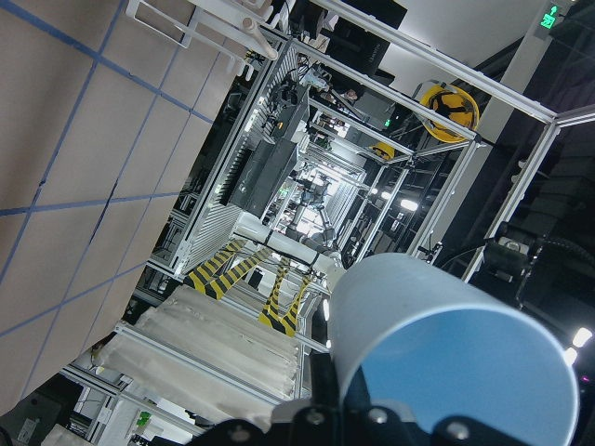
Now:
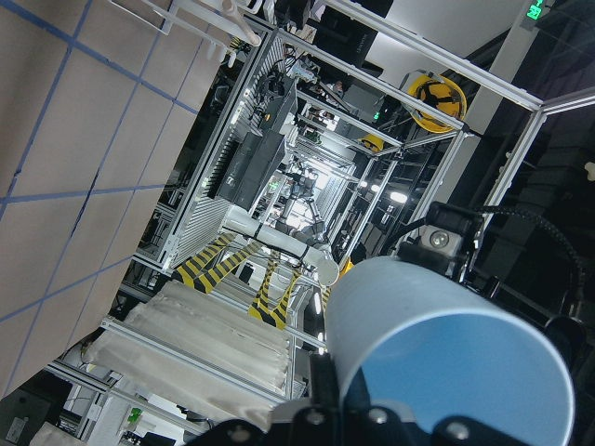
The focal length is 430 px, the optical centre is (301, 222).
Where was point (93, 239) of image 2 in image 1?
[110, 245]
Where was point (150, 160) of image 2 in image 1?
[166, 168]
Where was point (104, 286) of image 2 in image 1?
[119, 291]
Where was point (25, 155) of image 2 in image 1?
[50, 166]
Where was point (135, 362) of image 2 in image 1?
[145, 366]
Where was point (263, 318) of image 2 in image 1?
[273, 325]
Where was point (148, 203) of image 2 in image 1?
[163, 210]
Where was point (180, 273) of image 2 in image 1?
[192, 279]
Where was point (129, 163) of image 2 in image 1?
[146, 172]
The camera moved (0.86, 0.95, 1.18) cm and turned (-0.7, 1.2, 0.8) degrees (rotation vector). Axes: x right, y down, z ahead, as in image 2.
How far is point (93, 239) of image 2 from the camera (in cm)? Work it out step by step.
In image 1: (110, 245)
Lens distortion: small
Without the rotation = (110, 245) rotated by (0.7, -1.2, -0.8) degrees = (100, 243)
Shift in x = 100 - 93 = 7 px, too small to triangulate
Depth by eye: about 97.1 cm
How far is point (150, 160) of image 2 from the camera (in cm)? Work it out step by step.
In image 1: (166, 168)
Lens distortion: small
Without the rotation = (166, 168) rotated by (0.7, -1.2, -0.8) degrees = (155, 164)
Shift in x = 155 - 150 = 5 px, too small to triangulate
Depth by eye: about 107.1 cm
